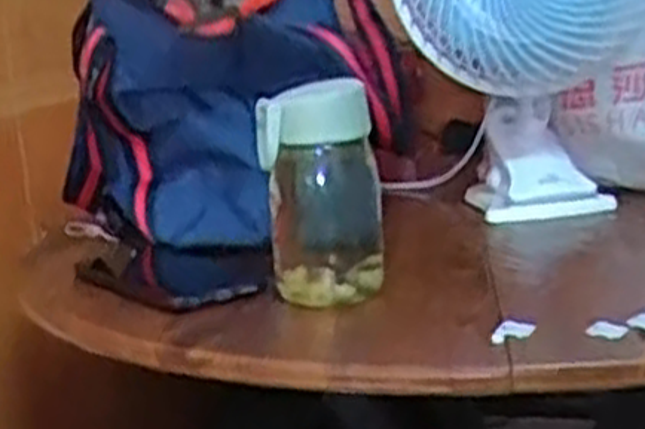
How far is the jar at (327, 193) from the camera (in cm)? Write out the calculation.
Endpoints: (308, 83), (337, 306)
Real size ~ 14.1 cm
Size in pixels = sqrt((337 - 308)**2 + (306 - 83)**2) = 225 px
Focal length ~ 1080 px
Depth = focal length * real size / size in pixels = 1080 * 14.1 / 225 = 67.7 cm
